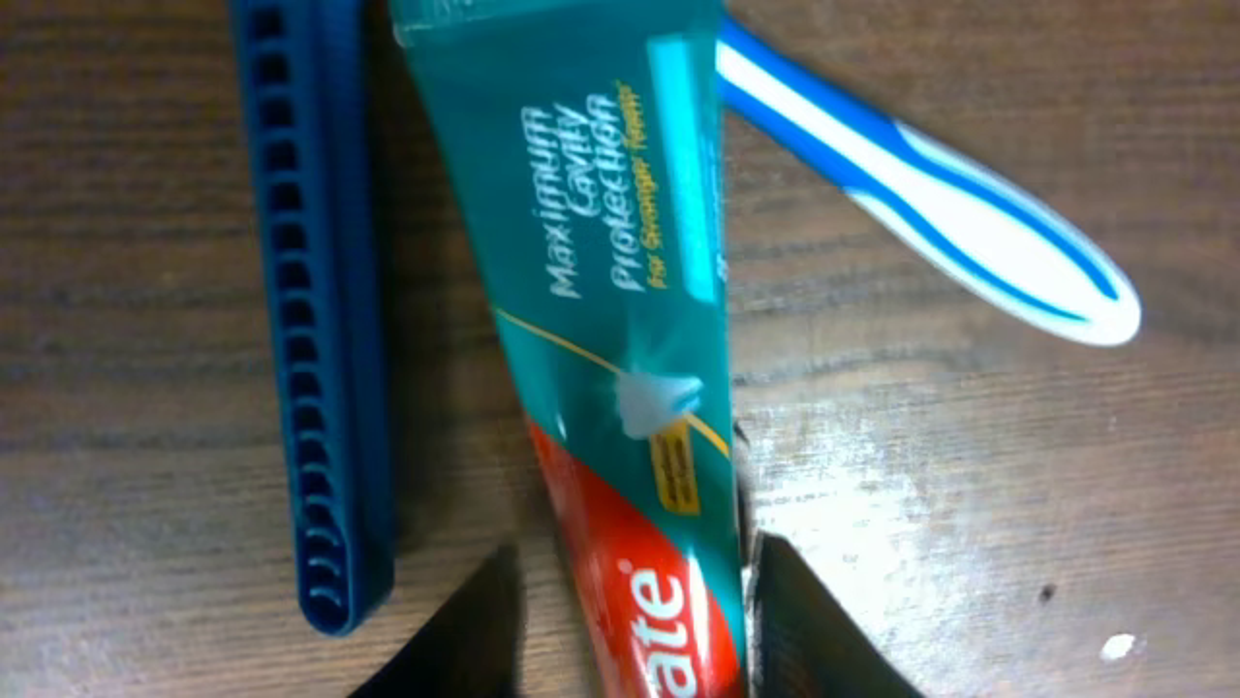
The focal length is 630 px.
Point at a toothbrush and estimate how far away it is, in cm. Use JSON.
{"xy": [989, 233], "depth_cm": 9.3}
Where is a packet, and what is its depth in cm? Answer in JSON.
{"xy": [566, 84], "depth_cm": 6.4}
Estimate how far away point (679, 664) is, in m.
0.080
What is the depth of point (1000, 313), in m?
0.097
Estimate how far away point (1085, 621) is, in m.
0.115
